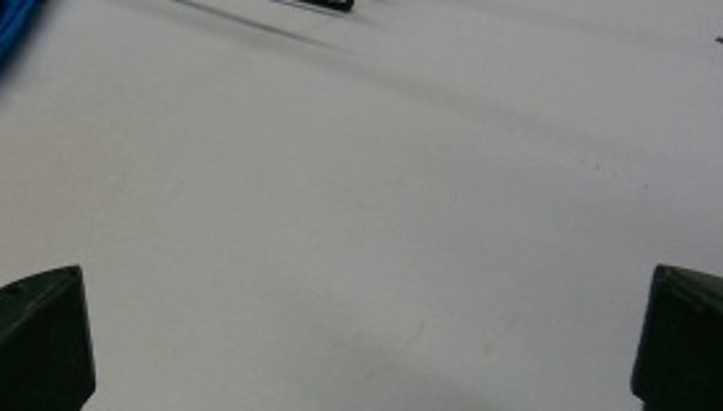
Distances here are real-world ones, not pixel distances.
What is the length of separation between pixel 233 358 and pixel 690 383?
114 millimetres

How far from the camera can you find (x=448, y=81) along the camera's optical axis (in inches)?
8.94

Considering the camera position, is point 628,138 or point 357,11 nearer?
point 628,138

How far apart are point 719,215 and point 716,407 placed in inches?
4.29

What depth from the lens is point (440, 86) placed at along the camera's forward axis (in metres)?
0.225

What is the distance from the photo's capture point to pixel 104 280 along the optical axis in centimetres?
18.2

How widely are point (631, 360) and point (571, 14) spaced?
15.6cm

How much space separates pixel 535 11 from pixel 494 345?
0.521 feet

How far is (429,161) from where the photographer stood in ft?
0.653

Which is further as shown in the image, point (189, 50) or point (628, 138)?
point (189, 50)

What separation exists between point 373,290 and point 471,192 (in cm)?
4.8

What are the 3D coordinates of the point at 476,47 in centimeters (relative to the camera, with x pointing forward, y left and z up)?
(23.9, -4.6, 6.4)

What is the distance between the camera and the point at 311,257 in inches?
6.99

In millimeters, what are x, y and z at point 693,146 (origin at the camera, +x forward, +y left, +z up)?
(188, -104, 18)

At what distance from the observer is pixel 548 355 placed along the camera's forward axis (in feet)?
0.481

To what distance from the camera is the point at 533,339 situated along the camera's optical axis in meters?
0.150

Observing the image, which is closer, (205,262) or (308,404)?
(308,404)

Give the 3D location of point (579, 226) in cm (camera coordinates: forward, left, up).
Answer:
(17.3, -6.4, -0.6)

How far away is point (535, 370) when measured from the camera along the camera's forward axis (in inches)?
5.68

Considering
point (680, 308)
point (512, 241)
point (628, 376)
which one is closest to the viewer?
point (680, 308)

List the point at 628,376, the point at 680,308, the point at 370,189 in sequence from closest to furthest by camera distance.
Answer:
the point at 680,308 < the point at 628,376 < the point at 370,189

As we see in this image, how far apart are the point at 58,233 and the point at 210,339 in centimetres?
8.4

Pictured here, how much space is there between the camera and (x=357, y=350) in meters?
0.154
